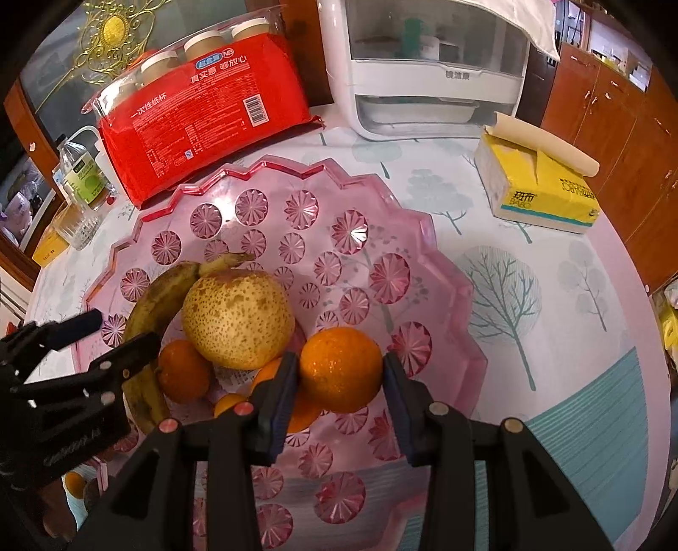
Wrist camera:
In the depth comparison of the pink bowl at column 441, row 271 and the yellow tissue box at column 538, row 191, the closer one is the pink bowl.
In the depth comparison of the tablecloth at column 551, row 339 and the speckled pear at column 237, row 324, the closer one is the speckled pear.
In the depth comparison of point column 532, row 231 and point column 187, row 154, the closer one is point column 532, row 231.
